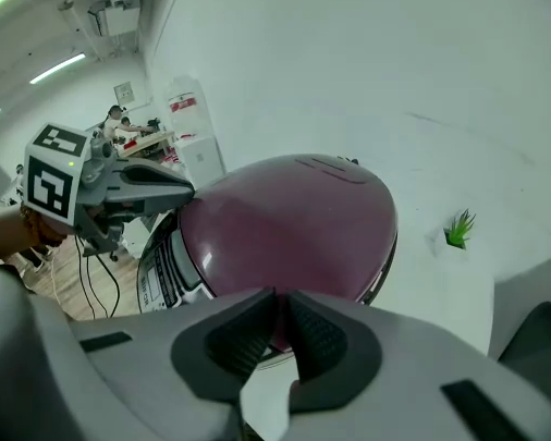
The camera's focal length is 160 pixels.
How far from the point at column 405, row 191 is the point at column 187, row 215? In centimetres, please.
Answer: The point at column 187, row 215 and the point at column 405, row 191 are 51.5 cm apart.
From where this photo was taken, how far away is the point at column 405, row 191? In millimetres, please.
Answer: The estimated depth of the point at column 405, row 191 from the camera is 384 mm.
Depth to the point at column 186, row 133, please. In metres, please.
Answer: The range from the camera to the point at column 186, row 133 is 1.088 m.
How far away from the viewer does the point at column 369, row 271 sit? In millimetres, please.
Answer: From the lens, the point at column 369, row 271 is about 126 mm away.
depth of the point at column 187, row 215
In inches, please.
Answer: The point at column 187, row 215 lies at roughly 6.2 in from the camera.
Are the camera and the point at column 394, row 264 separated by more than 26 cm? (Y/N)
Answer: Y.
